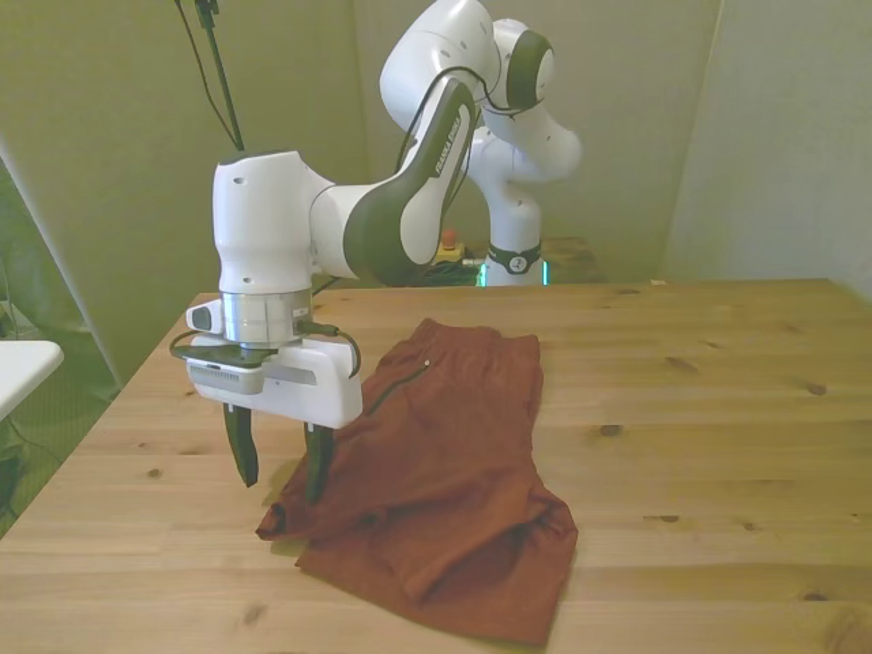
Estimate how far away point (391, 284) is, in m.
0.512
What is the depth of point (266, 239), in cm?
46.8
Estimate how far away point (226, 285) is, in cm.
48.5
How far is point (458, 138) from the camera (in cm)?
57.2
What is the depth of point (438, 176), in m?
0.532
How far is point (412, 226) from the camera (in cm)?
48.8
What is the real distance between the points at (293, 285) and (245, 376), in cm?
11.4
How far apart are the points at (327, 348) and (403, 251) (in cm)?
11.4
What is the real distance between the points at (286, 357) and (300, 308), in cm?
4.8
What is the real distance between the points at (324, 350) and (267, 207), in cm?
13.6
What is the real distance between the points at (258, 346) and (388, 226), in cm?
16.9
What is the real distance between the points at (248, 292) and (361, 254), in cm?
10.7
